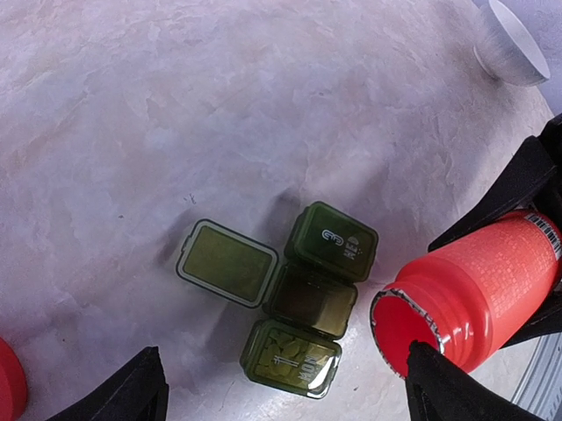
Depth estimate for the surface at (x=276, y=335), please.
Approximately 4.9 inches.
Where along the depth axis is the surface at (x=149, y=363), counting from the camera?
Approximately 3.3 inches.
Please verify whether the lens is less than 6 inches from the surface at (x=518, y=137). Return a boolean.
False
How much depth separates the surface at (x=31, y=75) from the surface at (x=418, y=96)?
Approximately 3.8 inches.
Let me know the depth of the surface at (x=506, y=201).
Approximately 4.6 inches.
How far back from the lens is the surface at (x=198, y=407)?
Approximately 5.0 inches.
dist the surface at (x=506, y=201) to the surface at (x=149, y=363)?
Approximately 6.2 inches.
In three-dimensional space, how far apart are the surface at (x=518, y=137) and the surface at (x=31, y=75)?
Approximately 18.0 inches.
